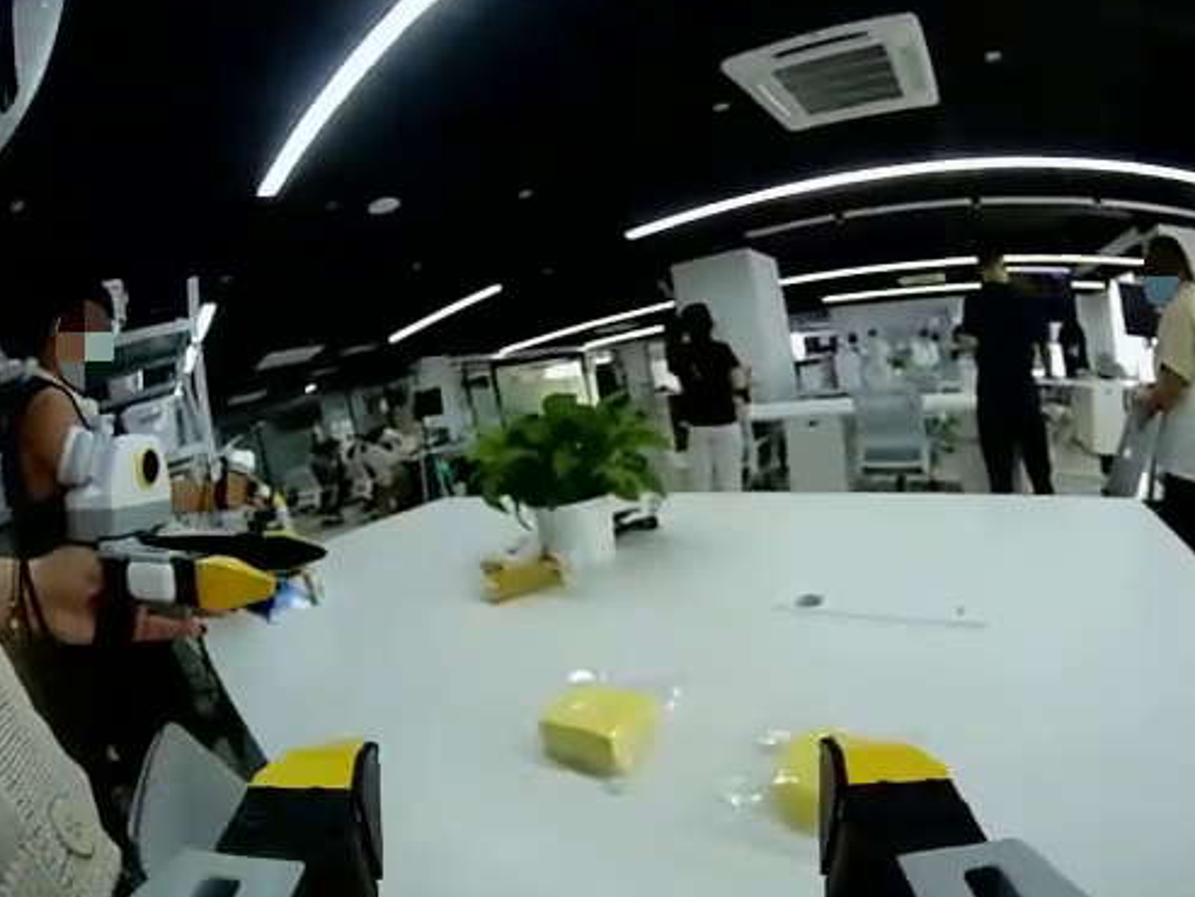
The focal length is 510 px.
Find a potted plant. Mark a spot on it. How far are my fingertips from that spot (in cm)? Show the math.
Where the fingertips would meet: pixel (642, 730), depth ≈ 12.8 cm
Potted plant: pixel (561, 459), depth ≈ 81.9 cm
Forward = object depth − fingertip depth = 81.9 − 12.8 = 69.1 cm
Right of the fingertips ≈ -7.5 cm
Down from the fingertips ≈ -15.7 cm
Straight-line distance = √(forward² + right² + down²) = √(69.1² + (-7.5)² + (-15.7)²) = 71.3 cm
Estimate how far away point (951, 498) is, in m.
0.937
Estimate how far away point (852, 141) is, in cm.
261.0
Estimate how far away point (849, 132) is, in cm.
248.3
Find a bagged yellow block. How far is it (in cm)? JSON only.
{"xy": [599, 726], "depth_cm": 42.1}
